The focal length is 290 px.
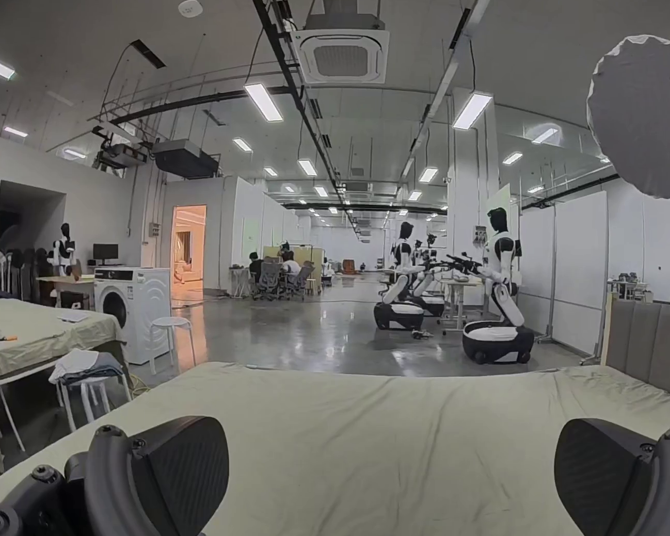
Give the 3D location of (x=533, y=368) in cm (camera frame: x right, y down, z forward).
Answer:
(186.1, 97.2, 223.0)

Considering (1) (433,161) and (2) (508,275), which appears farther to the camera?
(1) (433,161)

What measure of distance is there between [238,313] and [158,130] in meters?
5.536

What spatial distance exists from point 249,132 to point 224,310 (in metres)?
6.192

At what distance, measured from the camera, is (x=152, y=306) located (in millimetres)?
2478

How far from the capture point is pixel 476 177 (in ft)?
19.680

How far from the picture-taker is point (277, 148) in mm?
9286

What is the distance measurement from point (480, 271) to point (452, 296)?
2.320 meters

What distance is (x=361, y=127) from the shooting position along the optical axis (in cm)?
852.2

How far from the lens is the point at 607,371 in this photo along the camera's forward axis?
0.891 meters

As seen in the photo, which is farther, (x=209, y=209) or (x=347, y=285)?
(x=347, y=285)

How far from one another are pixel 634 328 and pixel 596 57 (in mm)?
6115

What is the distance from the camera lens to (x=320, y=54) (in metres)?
2.824

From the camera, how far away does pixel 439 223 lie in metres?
8.660

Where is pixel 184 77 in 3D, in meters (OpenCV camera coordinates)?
(-3.888, -4.540, 5.664)

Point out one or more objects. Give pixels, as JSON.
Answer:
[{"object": "washing machine", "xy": [132, 317]}]

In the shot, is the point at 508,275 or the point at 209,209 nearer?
the point at 508,275

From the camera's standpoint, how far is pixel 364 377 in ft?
3.792
